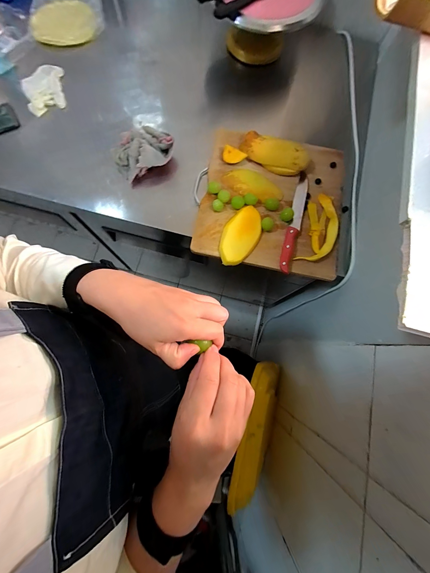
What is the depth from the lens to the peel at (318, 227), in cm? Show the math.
Opposite edges: (328, 196), (312, 262)
True size across the line of sight ≈ 15.9 cm
Size in pixels = √((328 - 312)² + (262 - 196)²) = 68 px
Focal length ≈ 240 px
Distance = focal length × true size / size in pixels = 240 × 15.9 / 68 = 56.1 cm
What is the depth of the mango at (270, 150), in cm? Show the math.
Opposite edges: (239, 145), (309, 164)
True size across the line of sight ≈ 17.9 cm
Size in pixels = √((309 - 239)² + (164 - 145)²) = 73 px
Distance = focal length × true size / size in pixels = 240 × 17.9 / 73 = 58.8 cm
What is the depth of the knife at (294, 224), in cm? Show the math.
Opposite edges: (306, 173), (283, 273)
True size across the line of sight ≈ 24.2 cm
Size in pixels = √((306 - 283)² + (273 - 173)²) = 103 px
Distance = focal length × true size / size in pixels = 240 × 24.2 / 103 = 56.4 cm
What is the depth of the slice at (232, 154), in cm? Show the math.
Opposite edges: (221, 155), (247, 155)
True size across the line of sight ≈ 6.2 cm
Size in pixels = 247 - 221 = 26 px
Distance = focal length × true size / size in pixels = 240 × 6.2 / 26 = 57.2 cm
